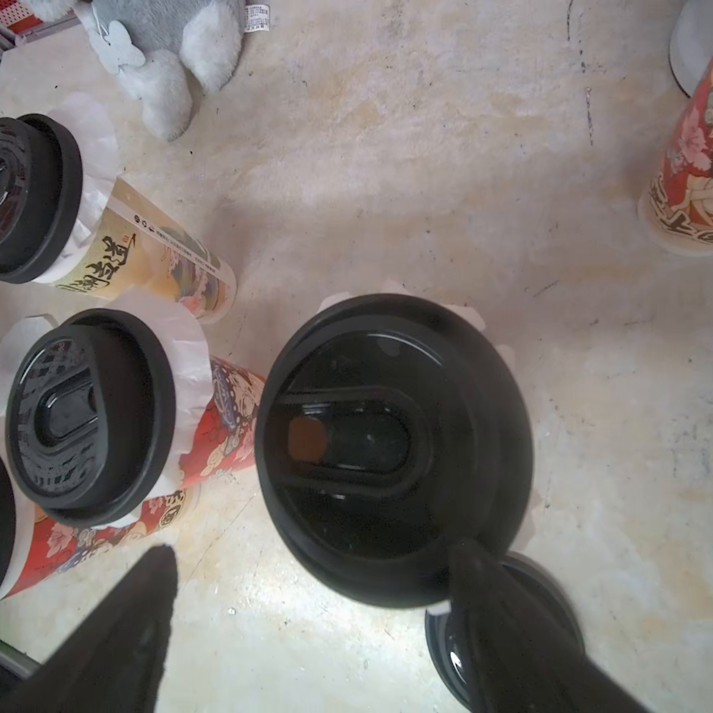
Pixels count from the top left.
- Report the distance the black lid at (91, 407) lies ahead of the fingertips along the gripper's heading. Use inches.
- 3.0 in
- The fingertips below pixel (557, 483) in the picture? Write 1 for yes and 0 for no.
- 1
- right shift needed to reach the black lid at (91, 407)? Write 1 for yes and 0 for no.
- 0
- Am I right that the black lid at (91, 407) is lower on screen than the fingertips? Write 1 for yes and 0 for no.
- 0
